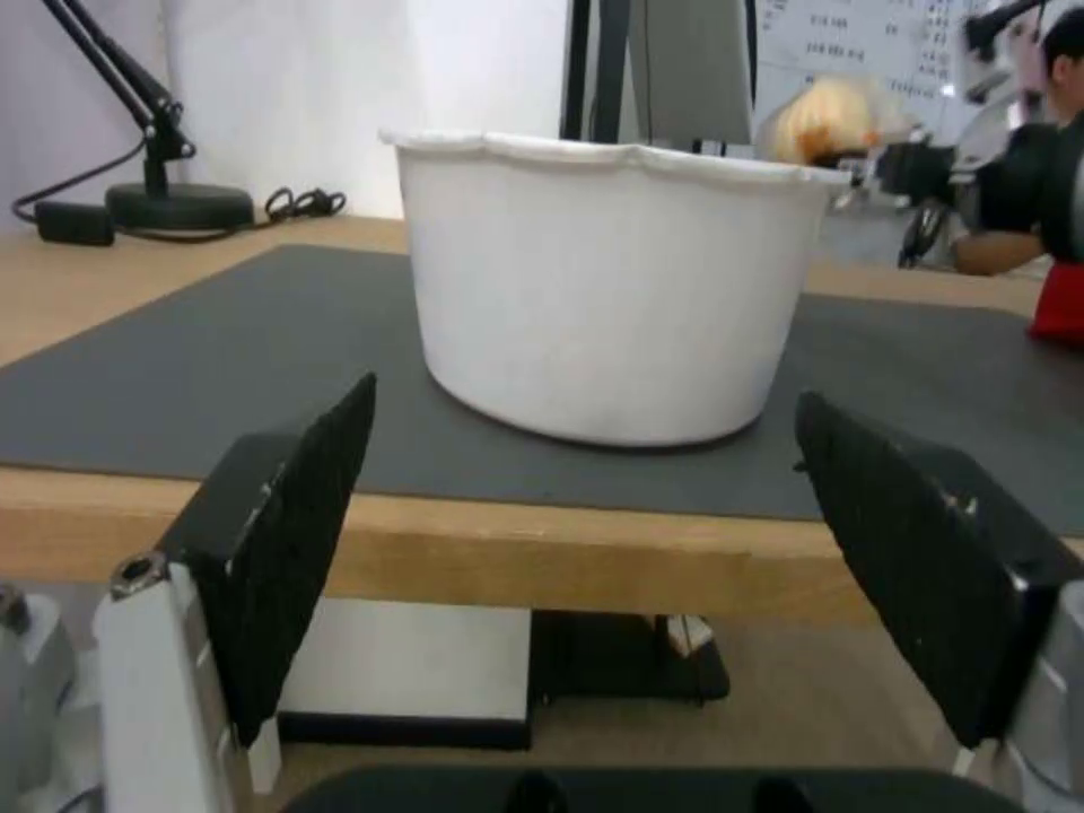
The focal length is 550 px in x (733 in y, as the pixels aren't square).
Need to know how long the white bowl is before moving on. 17.7cm
